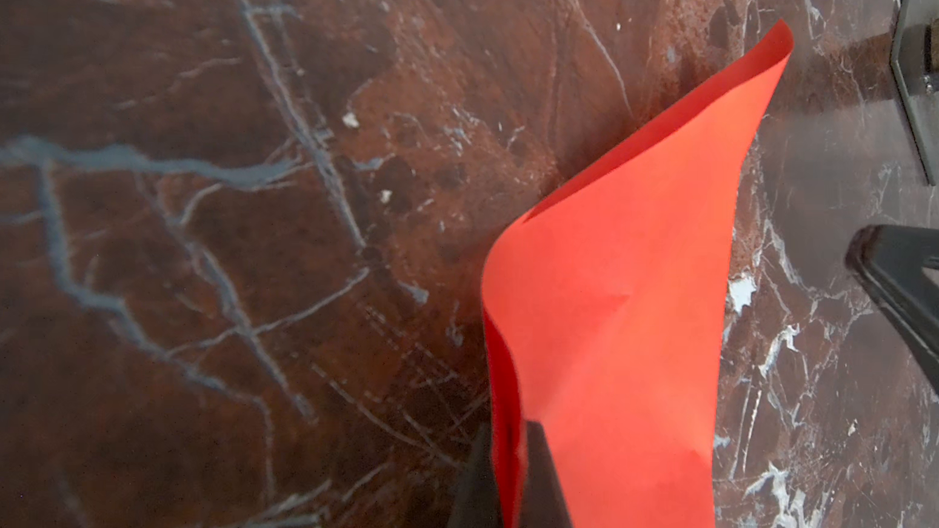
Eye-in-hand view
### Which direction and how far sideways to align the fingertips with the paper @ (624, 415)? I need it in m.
0.033 m right

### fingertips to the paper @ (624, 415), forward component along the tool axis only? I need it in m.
About 0.019 m

